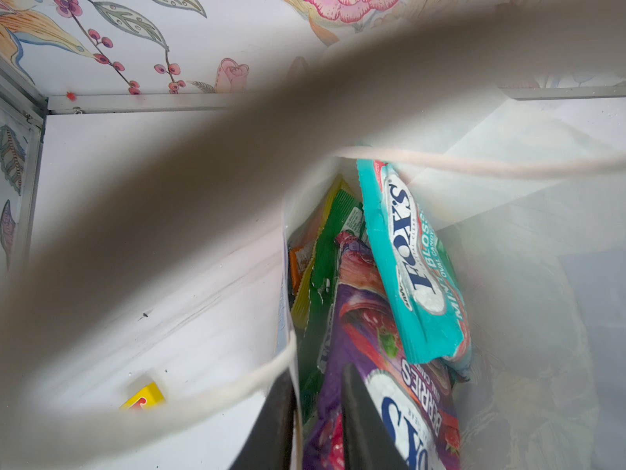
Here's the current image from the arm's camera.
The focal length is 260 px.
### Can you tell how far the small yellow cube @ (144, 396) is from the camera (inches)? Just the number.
10.8

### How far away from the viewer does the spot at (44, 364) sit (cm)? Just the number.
28.6

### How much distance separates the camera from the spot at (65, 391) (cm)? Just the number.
28.2

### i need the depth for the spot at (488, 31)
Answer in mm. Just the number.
404

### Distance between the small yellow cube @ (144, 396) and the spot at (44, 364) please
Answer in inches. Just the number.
4.5

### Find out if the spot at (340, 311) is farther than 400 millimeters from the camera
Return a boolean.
false

